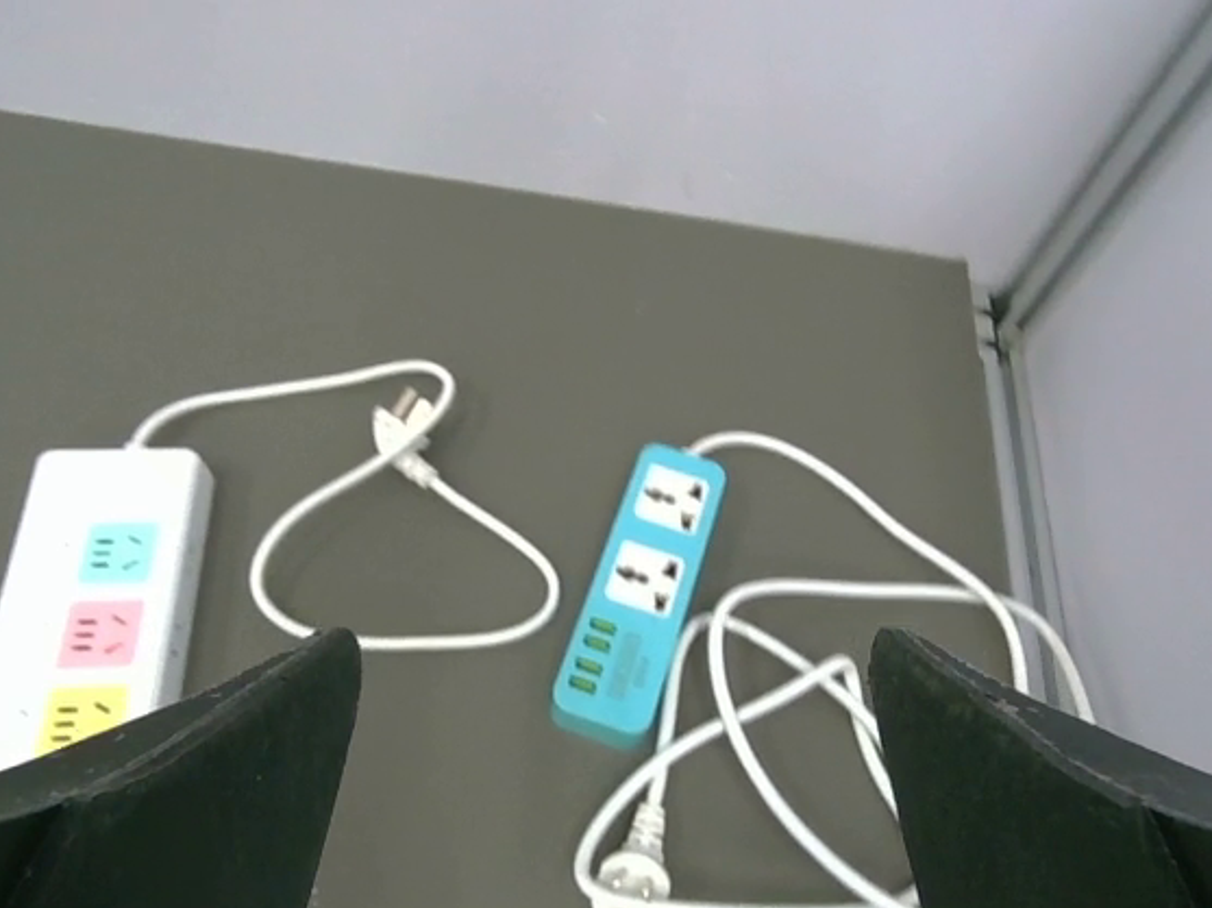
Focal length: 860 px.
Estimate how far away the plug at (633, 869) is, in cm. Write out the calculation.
Actual span ≈ 3.0 cm
Opposite edges: (603, 861), (668, 878)
Span in pixels = √((668 - 603)² + (878 - 861)²) = 67 px
Distance = focal length × actual span / span in pixels = 860 × 3.0 / 67 = 38.5 cm
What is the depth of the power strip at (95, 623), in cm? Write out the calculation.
Actual span ≈ 8.6 cm
Opposite edges: (1, 597), (185, 648)
Span in pixels = √((185 - 1)² + (648 - 597)²) = 191 px
Distance = focal length × actual span / span in pixels = 860 × 8.6 / 191 = 38.7 cm
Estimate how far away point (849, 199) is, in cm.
58.0
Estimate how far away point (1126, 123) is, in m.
0.508
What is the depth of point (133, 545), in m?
0.411
